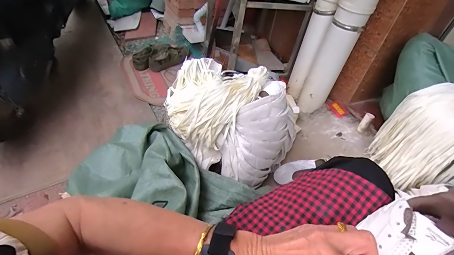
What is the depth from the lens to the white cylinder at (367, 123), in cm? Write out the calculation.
Edge pixels: (371, 113), (359, 132)
Actual size across the view ≈ 8.7 cm
Size in pixels = √((371 − 359)² + (132 − 113)²) = 22 px
Focal length ≈ 250 px
Distance = focal length × actual size / size in pixels = 250 × 8.7 / 22 = 98.9 cm
